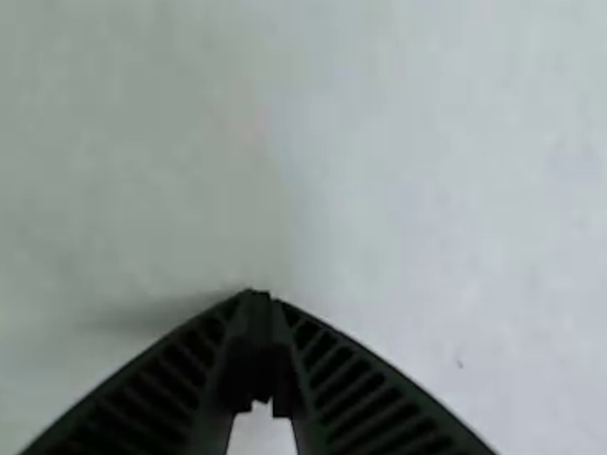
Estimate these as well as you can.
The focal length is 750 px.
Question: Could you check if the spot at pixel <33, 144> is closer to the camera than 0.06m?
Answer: no

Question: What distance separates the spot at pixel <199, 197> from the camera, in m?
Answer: 0.115m

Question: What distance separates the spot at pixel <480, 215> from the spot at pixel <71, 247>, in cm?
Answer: 6.4cm

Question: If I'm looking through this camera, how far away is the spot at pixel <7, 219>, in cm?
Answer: 11.3cm

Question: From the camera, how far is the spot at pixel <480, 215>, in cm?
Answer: 11.8cm

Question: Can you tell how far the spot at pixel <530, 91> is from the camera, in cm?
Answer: 11.5cm

